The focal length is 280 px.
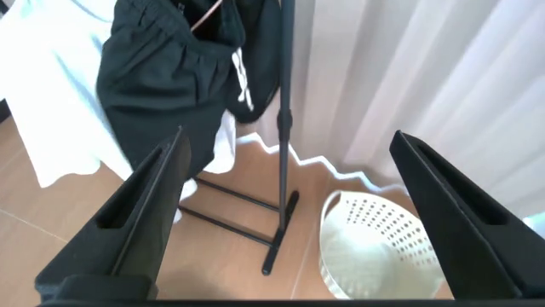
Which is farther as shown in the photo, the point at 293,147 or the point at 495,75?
the point at 293,147

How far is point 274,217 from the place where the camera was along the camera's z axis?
51.34 inches

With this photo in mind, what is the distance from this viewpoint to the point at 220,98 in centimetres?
57.2

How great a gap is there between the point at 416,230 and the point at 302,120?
602mm

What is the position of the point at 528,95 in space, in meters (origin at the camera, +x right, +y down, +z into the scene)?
(0.680, -0.157, 0.721)

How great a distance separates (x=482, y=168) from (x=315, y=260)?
0.748 metres

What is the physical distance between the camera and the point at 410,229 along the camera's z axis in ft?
3.396

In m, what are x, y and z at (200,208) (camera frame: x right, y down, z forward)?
(-0.346, 0.262, 1.328)

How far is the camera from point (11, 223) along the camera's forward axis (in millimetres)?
1251

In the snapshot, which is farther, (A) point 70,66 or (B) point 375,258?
(B) point 375,258

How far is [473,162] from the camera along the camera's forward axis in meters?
1.004

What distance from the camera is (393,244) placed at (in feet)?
3.826

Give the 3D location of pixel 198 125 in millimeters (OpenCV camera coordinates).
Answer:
(-157, -61, 589)

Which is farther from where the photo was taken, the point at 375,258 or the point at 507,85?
the point at 375,258

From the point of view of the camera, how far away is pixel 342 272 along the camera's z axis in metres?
1.182

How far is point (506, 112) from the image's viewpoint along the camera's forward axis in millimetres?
786

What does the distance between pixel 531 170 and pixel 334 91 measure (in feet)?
2.411

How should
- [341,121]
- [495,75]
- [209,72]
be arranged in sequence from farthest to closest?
[341,121] > [495,75] > [209,72]

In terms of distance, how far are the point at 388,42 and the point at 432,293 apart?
80.5cm

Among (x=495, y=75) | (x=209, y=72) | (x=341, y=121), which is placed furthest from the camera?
(x=341, y=121)

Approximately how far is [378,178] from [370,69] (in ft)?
2.160

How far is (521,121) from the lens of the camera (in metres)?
0.795

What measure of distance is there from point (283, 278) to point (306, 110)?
70.9 cm
